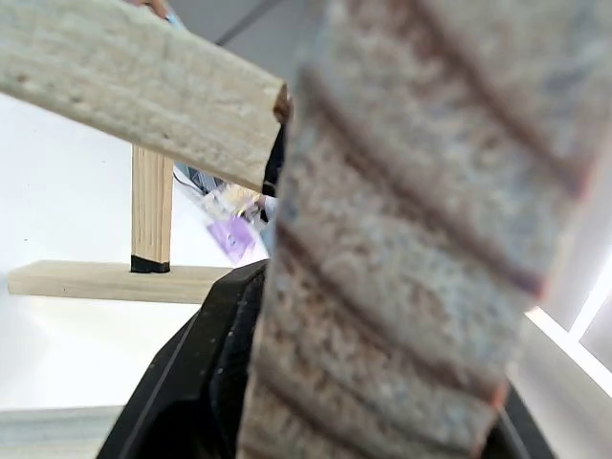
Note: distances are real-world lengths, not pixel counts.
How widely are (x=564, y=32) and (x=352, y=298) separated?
0.177 feet

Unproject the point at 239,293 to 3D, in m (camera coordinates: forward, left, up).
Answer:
(0.065, 0.017, -0.010)

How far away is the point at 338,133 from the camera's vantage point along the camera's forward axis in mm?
49

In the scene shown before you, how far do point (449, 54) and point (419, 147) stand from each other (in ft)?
0.059

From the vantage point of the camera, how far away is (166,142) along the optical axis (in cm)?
6.1

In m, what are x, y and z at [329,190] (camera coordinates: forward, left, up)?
(0.048, -0.003, 0.009)

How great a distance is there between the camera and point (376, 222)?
48 millimetres

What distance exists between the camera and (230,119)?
0.060 meters

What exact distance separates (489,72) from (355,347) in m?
0.050

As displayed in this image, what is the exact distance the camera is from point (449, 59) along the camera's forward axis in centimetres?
5.2

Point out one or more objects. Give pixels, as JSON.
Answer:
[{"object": "leg", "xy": [135, 96]}, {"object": "crossbar", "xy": [151, 205]}]

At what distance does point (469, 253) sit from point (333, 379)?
32mm

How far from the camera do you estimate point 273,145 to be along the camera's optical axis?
2.41 inches

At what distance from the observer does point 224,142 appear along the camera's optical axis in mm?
61

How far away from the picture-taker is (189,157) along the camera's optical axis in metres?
0.062
